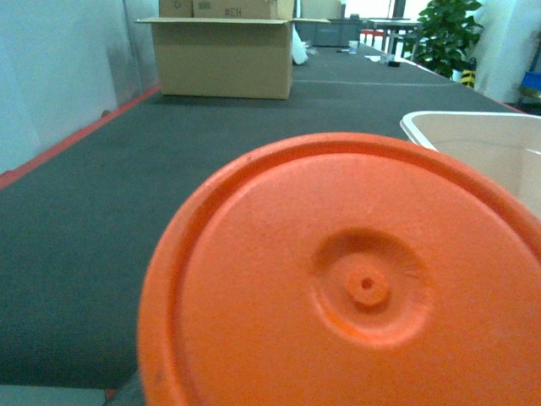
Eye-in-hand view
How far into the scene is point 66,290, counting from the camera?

About 40.1 cm from the camera.

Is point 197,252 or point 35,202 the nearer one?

Point 197,252 is in front.

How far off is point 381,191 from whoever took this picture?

Depth: 7.8 cm.

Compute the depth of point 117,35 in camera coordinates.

110.2 cm or so.

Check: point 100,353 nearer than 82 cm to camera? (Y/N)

Y

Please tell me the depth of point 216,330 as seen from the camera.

The camera is 6.8 cm from point 216,330.

